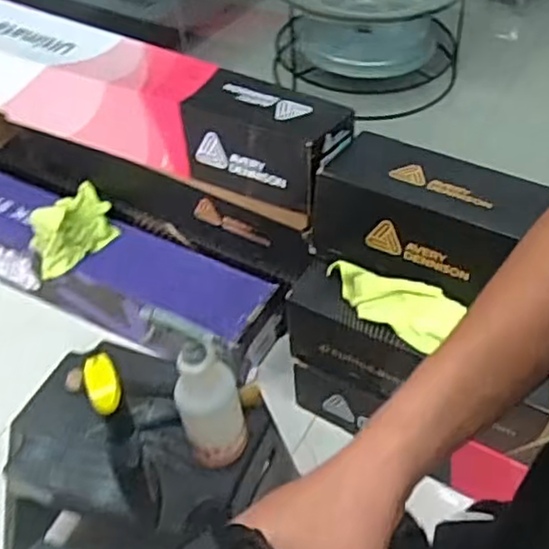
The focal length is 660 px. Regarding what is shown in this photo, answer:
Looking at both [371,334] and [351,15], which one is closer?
[371,334]

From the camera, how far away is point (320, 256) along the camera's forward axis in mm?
1378

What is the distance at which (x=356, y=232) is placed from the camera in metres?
1.308

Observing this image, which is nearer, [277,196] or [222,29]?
[277,196]

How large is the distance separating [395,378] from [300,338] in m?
0.223

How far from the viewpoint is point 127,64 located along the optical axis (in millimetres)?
1688

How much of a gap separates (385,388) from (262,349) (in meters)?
0.414

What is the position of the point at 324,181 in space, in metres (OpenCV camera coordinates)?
(0.099, -0.184, 1.287)

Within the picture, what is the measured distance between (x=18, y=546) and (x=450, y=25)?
189.5cm

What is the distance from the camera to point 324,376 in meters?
1.486

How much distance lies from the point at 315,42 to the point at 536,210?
1.178 meters

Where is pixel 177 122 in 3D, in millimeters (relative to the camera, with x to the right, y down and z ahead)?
(-202, -330, 1432)

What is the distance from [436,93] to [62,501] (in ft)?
5.988

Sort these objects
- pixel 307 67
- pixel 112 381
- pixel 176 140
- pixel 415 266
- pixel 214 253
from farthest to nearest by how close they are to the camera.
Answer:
pixel 307 67
pixel 214 253
pixel 176 140
pixel 415 266
pixel 112 381

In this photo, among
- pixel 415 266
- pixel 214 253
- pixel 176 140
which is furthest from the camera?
pixel 214 253

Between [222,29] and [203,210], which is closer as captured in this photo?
[203,210]

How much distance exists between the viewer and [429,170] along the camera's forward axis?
1.285 m

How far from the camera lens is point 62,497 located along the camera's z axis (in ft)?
3.850

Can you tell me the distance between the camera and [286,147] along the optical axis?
1338mm

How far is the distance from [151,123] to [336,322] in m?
0.601

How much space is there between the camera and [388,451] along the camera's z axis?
1.231ft

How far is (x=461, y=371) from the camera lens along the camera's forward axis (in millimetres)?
383

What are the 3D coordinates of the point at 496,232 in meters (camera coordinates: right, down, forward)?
(0.414, -0.075, 1.188)
